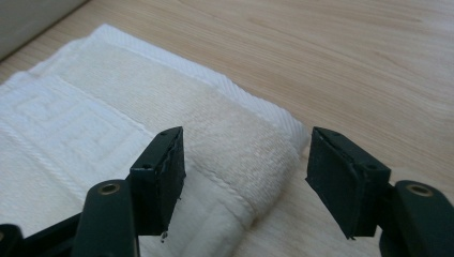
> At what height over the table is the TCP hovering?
3.6 cm
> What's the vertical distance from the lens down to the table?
13.6 cm
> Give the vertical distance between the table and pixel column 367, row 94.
0.0 cm
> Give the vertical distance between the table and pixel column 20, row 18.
2.1 cm
